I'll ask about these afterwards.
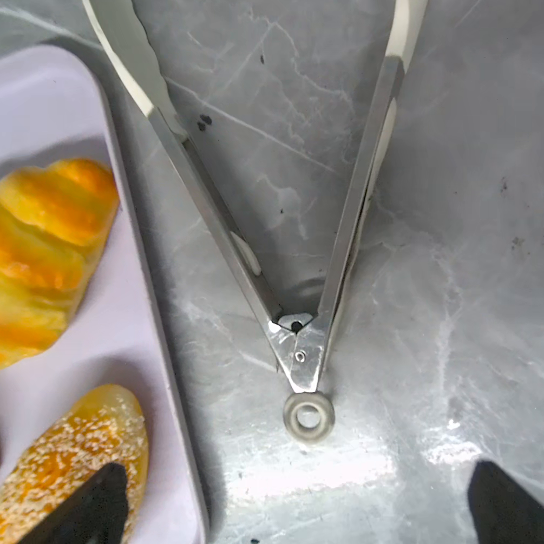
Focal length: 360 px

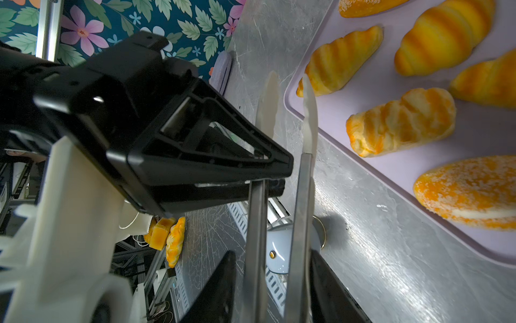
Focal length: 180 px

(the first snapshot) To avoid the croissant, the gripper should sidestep right.
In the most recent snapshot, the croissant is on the right.
